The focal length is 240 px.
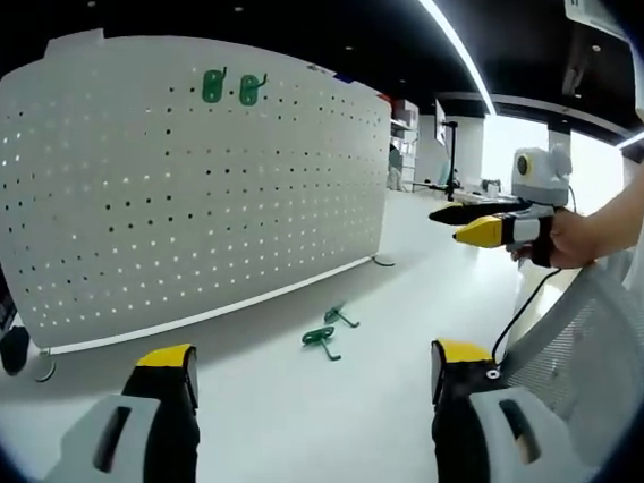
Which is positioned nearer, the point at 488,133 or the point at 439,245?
the point at 439,245

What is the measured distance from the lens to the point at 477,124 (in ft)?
12.90

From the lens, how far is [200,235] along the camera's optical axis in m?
0.28

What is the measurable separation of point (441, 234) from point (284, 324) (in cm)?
73.0

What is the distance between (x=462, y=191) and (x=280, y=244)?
3.83 metres

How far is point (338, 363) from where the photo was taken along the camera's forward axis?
0.26 metres

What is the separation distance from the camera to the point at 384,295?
0.42 meters

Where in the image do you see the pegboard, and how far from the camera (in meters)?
(195, 174), 0.250 meters

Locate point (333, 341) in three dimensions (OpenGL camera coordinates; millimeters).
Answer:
(17, -133, -299)

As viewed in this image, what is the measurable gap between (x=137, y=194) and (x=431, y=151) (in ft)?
17.74

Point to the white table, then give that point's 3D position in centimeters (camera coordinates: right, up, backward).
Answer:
(286, 412), at (-3.3, -16.7, -19.0)

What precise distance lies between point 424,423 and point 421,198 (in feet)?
5.79

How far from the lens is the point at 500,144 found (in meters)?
3.66

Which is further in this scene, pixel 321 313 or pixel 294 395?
pixel 321 313

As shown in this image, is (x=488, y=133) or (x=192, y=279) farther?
(x=488, y=133)

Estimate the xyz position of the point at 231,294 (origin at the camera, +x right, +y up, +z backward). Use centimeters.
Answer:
(-13.3, -7.9, -33.4)

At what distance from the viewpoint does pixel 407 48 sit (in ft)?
8.04

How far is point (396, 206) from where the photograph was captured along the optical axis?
1.30 metres

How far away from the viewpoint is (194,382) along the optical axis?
0.08m
